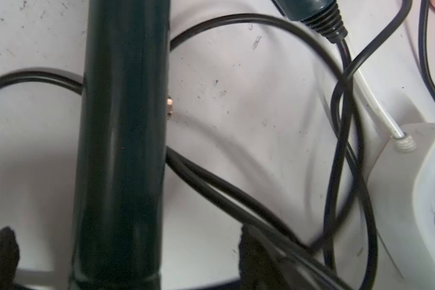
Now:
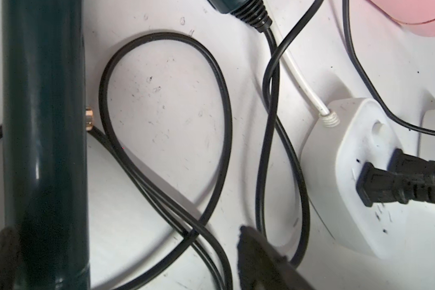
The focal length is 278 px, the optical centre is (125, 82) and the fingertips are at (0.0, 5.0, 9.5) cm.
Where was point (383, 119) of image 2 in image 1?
out of view
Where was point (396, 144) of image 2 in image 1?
out of view
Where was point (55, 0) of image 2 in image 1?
out of view
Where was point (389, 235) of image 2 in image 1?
out of view
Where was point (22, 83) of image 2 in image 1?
[106, 56]
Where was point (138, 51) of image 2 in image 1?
[205, 52]
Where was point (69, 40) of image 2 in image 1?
[157, 18]
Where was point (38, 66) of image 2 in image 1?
[124, 41]
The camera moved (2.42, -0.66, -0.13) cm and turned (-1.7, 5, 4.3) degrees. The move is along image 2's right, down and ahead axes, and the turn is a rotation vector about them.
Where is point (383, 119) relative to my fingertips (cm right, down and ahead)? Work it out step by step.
In image 1: out of view, so can't triangulate
Depth ≈ 23.3 cm
Right of the camera ≈ 21.6 cm
Down from the camera ≈ 2.9 cm
From the fingertips = (right, down, depth) - fingertips = (21.6, 2.9, 23.3) - (0.0, 5.0, 9.5) = (21.6, -2.1, 13.8) cm
Would closing now pinch that exact spot? no
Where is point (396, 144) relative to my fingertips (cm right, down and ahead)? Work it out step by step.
In image 1: out of view, so can't triangulate
Depth ≈ 23.6 cm
Right of the camera ≈ 23.0 cm
Down from the camera ≈ 4.9 cm
From the fingertips = (right, down, depth) - fingertips = (23.0, 4.9, 23.6) - (0.0, 5.0, 9.5) = (23.0, -0.1, 14.1) cm
Would closing now pinch that exact spot? no
